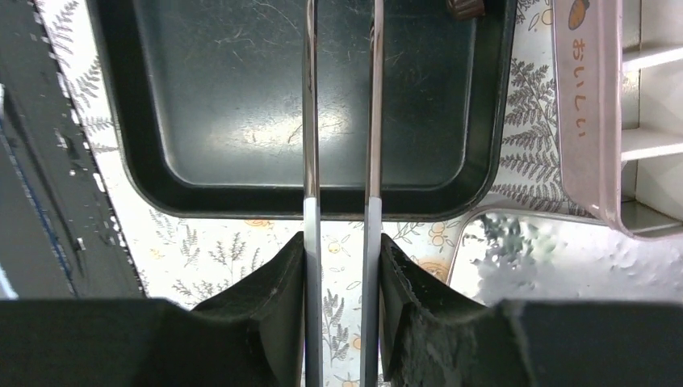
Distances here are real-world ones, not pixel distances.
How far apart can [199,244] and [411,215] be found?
16.7cm

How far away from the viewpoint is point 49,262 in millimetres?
291

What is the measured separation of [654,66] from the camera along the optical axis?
0.627 feet

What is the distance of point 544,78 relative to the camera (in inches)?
8.29

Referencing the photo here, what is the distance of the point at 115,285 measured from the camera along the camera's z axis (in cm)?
29.4

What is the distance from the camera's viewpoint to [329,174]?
0.24 meters

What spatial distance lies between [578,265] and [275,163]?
0.23 meters

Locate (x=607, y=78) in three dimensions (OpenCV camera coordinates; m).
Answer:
(0.126, -0.054, 0.163)

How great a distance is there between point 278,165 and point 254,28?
0.09 meters

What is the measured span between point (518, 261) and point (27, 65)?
0.37m

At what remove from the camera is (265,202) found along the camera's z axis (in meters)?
0.24

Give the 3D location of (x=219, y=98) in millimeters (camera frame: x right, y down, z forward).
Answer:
(-82, -64, 236)

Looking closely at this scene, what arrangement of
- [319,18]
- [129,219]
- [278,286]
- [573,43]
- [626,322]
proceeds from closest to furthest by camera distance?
[626,322] → [278,286] → [573,43] → [319,18] → [129,219]

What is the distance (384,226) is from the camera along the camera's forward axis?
0.827 feet

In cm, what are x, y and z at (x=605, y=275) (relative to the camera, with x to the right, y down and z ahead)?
(18.7, 5.8, 24.1)

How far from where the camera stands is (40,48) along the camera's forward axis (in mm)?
239

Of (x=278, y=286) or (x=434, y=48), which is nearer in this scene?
(x=278, y=286)

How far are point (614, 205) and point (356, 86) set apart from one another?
157mm

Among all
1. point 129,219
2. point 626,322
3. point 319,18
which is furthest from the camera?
point 129,219

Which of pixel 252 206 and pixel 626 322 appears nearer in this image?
pixel 626 322

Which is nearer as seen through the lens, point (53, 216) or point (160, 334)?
point (160, 334)

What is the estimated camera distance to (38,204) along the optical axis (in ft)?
0.91

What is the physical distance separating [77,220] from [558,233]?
363 millimetres
